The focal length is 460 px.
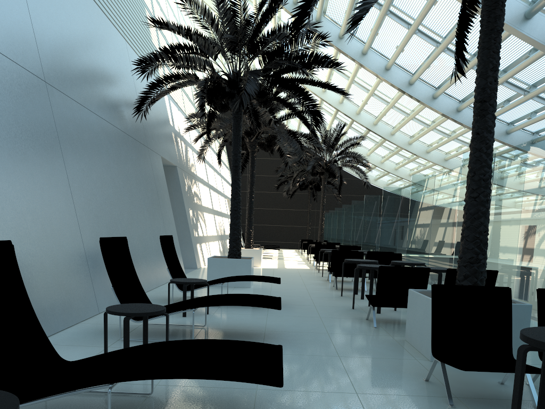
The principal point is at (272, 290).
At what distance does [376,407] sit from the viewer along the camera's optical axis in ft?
11.5

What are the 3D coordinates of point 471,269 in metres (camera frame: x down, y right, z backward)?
(-0.24, 2.22, -5.19)

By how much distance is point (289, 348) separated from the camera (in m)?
5.19

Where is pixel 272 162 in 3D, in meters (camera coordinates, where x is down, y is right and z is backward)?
(-9.64, 0.02, -34.75)

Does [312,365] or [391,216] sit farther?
[391,216]

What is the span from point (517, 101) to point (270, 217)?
22.8 meters

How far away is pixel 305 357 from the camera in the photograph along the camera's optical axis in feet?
15.9

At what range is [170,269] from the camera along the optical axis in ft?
25.5

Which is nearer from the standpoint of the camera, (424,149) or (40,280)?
(40,280)

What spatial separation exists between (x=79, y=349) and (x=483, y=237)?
4.52 m

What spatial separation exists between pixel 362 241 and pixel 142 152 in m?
8.18

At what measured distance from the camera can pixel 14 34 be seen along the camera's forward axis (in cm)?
574

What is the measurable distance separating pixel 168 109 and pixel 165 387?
13.1m

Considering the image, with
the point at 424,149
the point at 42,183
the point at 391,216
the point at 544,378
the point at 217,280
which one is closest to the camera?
the point at 544,378

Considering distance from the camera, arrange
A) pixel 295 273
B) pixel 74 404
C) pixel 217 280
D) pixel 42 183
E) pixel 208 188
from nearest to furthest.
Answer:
1. pixel 74 404
2. pixel 42 183
3. pixel 217 280
4. pixel 295 273
5. pixel 208 188

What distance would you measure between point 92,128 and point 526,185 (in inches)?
268

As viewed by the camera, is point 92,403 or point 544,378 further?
point 92,403

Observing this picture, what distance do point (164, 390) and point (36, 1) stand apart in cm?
617

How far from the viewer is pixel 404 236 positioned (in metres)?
12.4

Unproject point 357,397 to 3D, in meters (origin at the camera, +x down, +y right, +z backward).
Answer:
(0.85, 0.68, -3.71)

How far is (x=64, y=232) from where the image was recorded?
20.1 ft

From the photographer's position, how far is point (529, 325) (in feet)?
15.7

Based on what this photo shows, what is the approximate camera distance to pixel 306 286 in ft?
37.1
